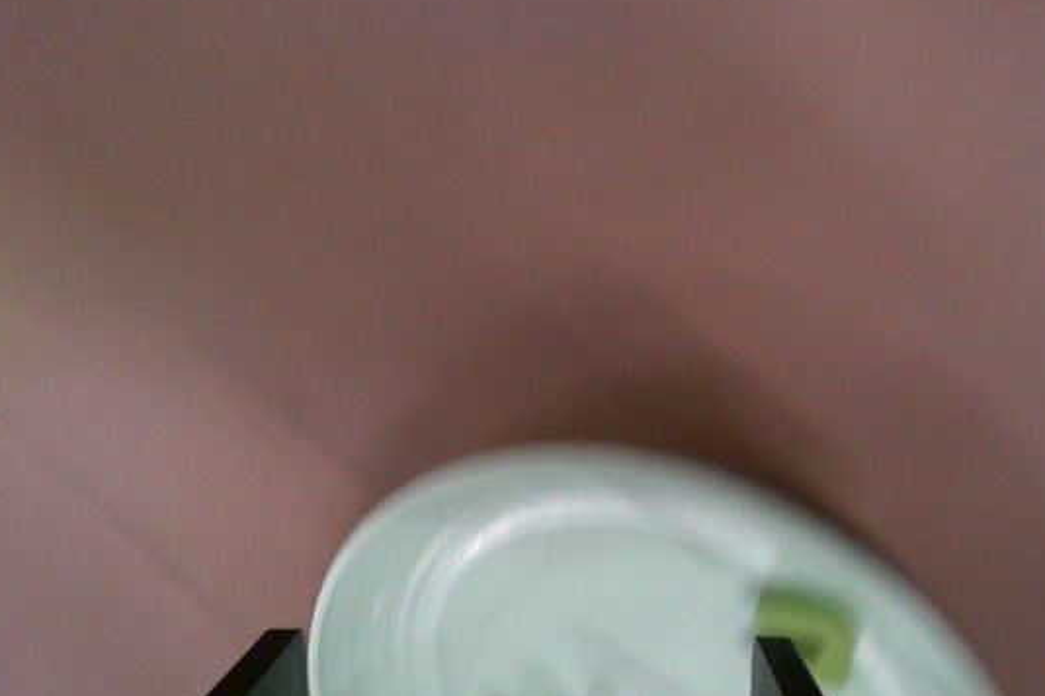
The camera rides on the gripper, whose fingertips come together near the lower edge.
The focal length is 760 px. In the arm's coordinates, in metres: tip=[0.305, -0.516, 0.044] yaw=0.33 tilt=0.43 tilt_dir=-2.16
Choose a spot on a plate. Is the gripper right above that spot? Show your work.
Plate: pixel (579, 583)
Where the gripper would land: (593, 569)
Error right in the image ~ -0.004 m
Error up in the image ~ -0.006 m
Image right, in the arm's axes = (cos(yaw), sin(yaw)) = (cos(0.33), sin(0.33)) = (0.946, 0.324)
Image up, in the arm's axes = (-sin(yaw), cos(yaw)) = (-0.324, 0.946)
Move = error right * image right + error up * image up = -0.004 * (0.946, 0.324) + (-0.006) * (-0.324, 0.946) = (-0.002, -0.007) m
Goal = tip + move = (0.305, -0.516) + (-0.002, -0.007) = (0.303, -0.523) m
Length of the move = sqrt((-0.002)**2 + (-0.007)**2) = 0.007 m
Lined up (within 0.02 m)? 0.007 < 0.02, so yes
